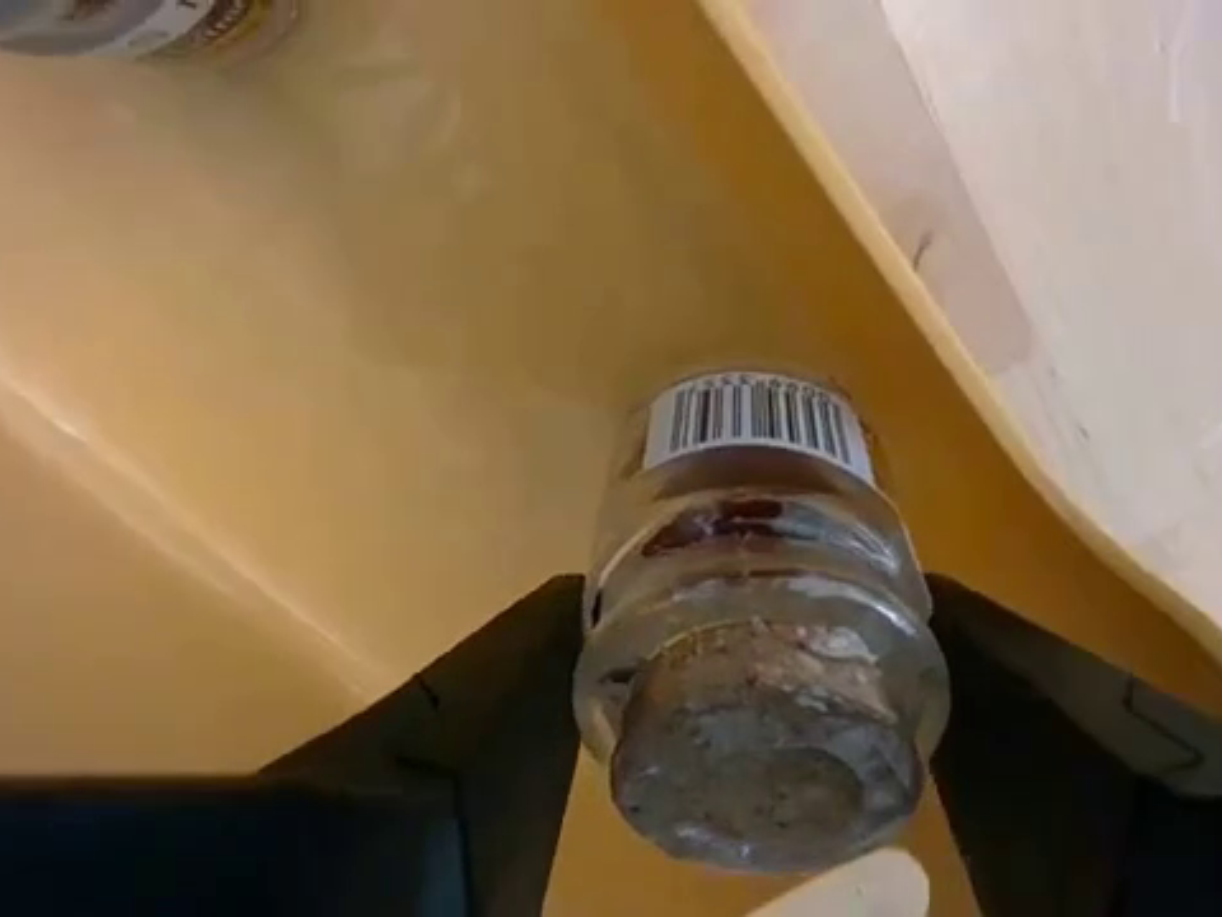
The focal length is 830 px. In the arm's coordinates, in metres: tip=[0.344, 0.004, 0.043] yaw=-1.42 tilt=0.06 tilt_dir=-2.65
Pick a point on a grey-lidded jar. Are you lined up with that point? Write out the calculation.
Grey-lidded jar: pixel (762, 671)
Where the gripper would land: (750, 602)
Error right in the picture: about -0.003 m
Error up in the picture: about 0.015 m, after correcting for the viewing angle (in raw pixels, the point is below the landing spot)
Picture right, in the arm's axes = (cos(yaw), sin(yaw)) = (cos(-1.42), sin(-1.42)) = (0.150, -0.989)
Picture up, in the arm's axes = (-sin(yaw), cos(yaw)) = (0.989, 0.150)
Move = error right * picture right + error up * picture up = -0.003 * (0.150, -0.989) + 0.015 * (0.989, 0.150) = (0.014, 0.005) m
New position = tip + move = (0.344, 0.004) + (0.014, 0.005) = (0.358, 0.009) m
Distance to move = sqrt(0.014^2 + 0.005^2) = 0.015 m
Lined up (within 0.02 m)? 0.015 < 0.02, so yes
